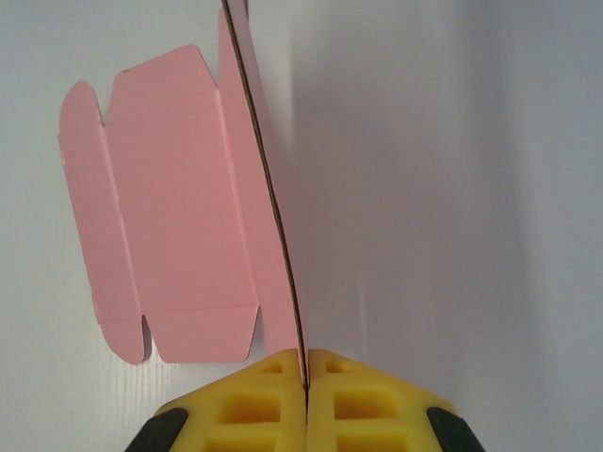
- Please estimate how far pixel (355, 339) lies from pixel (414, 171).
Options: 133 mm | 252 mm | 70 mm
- 133 mm
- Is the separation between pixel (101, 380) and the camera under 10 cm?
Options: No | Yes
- No
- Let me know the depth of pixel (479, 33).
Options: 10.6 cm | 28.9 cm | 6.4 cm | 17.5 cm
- 28.9 cm
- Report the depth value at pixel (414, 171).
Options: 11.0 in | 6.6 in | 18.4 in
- 11.0 in
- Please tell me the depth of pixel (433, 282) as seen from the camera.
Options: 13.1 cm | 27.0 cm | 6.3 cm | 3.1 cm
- 27.0 cm
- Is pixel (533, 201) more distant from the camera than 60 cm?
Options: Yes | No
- No
